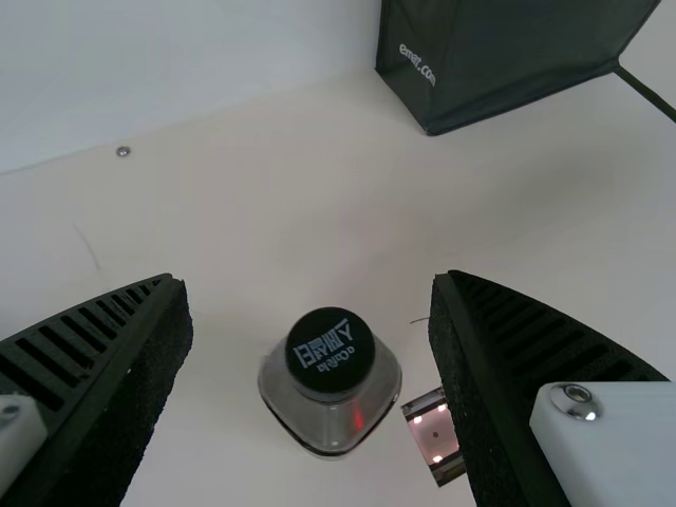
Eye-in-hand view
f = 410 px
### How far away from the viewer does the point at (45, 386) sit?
7.5 cm.

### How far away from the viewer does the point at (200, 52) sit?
41.6 cm.

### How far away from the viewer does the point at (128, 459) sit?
8.3 cm.

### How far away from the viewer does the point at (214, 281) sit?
37.2 cm.

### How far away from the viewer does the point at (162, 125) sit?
46.2 cm.

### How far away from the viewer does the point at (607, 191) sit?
43.2 cm.

